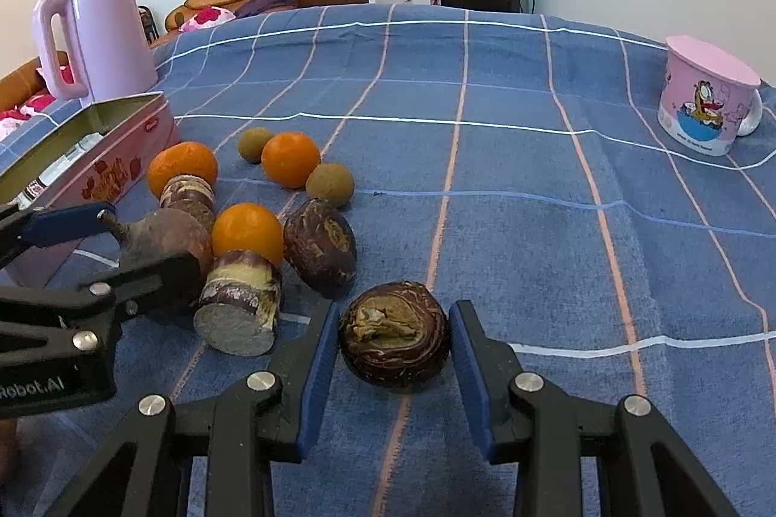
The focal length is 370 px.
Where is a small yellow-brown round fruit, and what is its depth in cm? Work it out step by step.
Position in the image: (331, 180)
Edge pixels: (310, 174), (353, 191)
Size in the image = sqrt((353 - 310)^2 + (191 - 174)^2) = 46 px
True size ≈ 2.5 cm
Depth = focal length * true size / size in the image = 370 * 2.5 / 46 = 20.1 cm
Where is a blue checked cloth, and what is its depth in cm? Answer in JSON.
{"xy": [506, 150], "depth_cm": 24.0}
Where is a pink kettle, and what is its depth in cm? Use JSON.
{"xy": [108, 52], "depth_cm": 37.0}
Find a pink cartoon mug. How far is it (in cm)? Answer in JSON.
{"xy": [701, 125], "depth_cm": 22.9}
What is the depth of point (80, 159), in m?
0.190
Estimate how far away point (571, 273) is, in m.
0.155
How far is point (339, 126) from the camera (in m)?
0.282
